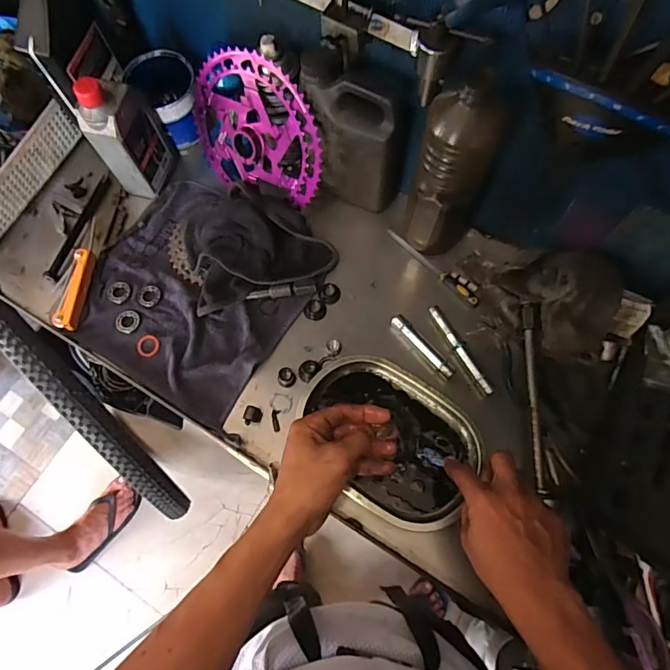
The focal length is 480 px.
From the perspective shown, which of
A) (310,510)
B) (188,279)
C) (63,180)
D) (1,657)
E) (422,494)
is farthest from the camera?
(1,657)

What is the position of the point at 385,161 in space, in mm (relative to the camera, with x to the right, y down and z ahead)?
(61, -210, 578)

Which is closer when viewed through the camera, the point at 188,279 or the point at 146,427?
the point at 188,279

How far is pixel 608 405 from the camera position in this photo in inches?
21.41

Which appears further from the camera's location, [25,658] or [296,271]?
[25,658]

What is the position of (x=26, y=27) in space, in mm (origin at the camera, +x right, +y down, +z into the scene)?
(-357, -355, 551)

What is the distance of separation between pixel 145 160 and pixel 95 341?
252mm

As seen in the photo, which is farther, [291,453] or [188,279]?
[188,279]

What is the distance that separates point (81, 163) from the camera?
0.723 meters

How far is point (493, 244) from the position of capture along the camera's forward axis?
651 mm

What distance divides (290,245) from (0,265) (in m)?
0.423

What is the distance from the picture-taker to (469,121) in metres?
0.446

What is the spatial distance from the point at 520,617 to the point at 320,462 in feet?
0.681

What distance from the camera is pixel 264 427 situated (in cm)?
58.7

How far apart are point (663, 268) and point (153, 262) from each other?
2.110 ft

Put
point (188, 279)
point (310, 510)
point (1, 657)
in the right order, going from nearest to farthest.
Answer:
1. point (310, 510)
2. point (188, 279)
3. point (1, 657)

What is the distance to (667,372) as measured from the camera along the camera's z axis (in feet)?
1.784

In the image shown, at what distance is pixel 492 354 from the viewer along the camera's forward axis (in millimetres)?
614

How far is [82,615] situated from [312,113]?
1.444 m

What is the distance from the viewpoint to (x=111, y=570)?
4.315 feet

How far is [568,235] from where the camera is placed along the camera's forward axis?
0.598 m

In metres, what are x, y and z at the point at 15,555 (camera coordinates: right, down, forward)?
(-0.705, 0.488, 1.056)

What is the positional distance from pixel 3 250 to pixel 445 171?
0.626 m
